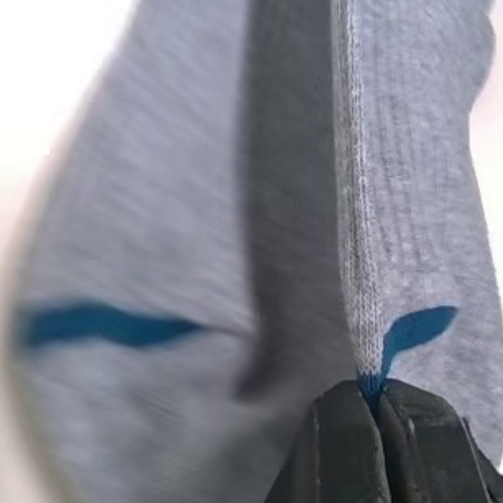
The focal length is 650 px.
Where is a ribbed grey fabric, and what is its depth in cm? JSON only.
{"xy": [281, 74], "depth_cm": 14.1}
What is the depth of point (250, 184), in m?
0.131
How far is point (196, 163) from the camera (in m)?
0.128
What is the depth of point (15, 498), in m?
0.101
